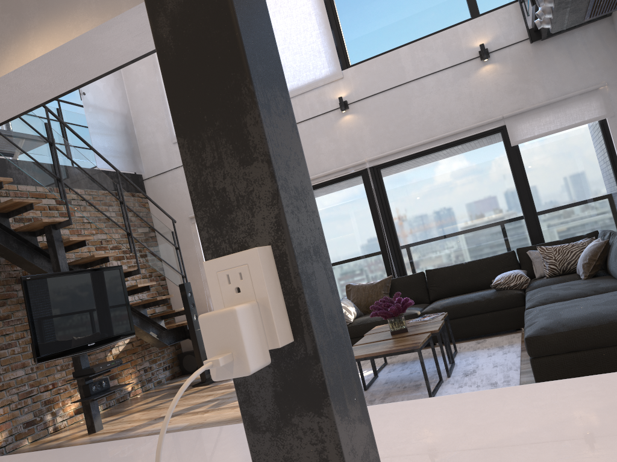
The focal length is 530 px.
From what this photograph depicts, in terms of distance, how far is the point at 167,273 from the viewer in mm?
6230

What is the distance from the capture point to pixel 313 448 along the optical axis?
0.51 m

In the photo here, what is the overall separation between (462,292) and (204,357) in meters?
3.03

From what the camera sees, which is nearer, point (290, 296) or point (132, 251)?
point (290, 296)

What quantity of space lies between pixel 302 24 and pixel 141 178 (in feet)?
10.4

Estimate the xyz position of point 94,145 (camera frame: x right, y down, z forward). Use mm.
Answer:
(-2790, -1221, 6978)

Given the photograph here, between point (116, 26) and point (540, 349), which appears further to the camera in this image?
point (540, 349)

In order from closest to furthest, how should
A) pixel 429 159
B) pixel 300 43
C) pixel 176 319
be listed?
pixel 429 159 < pixel 300 43 < pixel 176 319

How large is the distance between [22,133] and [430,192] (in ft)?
14.2

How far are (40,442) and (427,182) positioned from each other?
16.2 feet

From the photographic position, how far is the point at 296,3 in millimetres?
6804

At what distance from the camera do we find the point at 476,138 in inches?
241

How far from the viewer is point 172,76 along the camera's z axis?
56 centimetres

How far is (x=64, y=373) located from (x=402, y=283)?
3808 mm

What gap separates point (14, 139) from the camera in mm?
4756

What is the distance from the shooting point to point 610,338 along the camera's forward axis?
2.77 metres

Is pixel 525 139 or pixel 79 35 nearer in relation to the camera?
pixel 79 35

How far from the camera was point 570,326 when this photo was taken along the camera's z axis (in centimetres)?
287

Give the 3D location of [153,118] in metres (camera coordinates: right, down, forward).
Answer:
(-2.24, -1.74, 7.71)

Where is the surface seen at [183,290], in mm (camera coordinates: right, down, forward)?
(-1471, 602, 6286)

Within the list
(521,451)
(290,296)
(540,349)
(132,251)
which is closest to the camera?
(290,296)

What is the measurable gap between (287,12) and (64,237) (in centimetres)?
392

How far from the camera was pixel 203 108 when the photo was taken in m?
0.55
